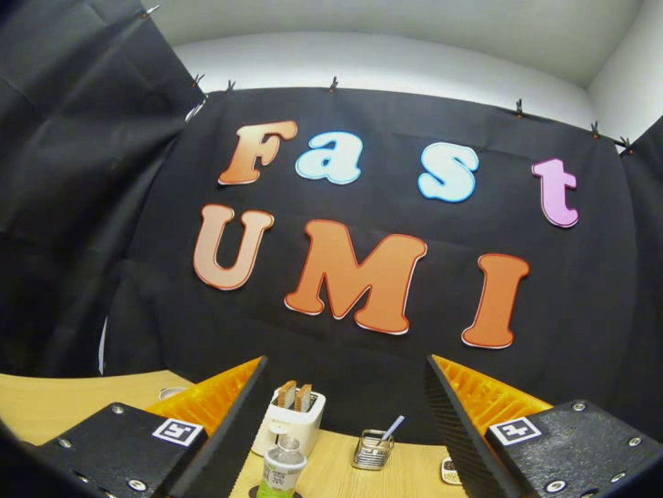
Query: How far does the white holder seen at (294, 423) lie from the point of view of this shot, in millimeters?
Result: 472mm
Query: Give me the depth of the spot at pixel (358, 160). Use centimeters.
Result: 92.7cm
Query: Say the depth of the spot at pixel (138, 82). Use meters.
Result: 0.890m
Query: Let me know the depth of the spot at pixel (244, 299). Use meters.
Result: 0.848m
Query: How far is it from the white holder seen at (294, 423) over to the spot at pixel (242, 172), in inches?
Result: 36.8in
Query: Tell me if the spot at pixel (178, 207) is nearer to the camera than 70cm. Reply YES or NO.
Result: NO
